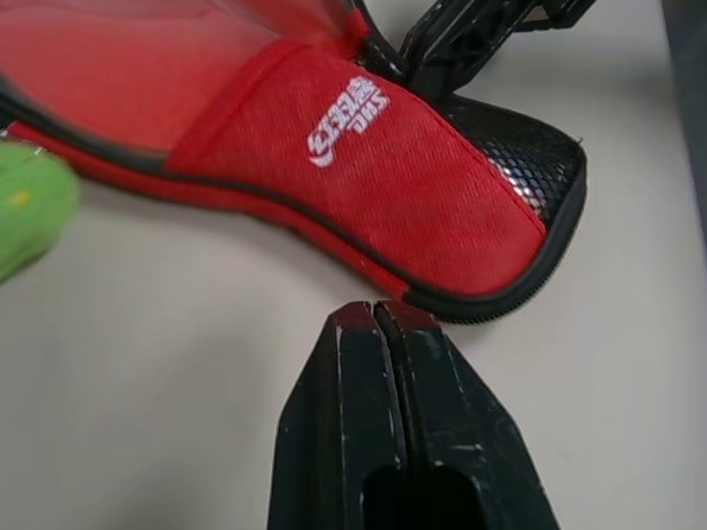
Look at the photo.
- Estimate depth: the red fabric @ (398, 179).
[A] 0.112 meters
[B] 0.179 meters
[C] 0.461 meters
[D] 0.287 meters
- [B] 0.179 meters
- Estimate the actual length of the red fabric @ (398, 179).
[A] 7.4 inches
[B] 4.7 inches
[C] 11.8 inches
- [B] 4.7 inches
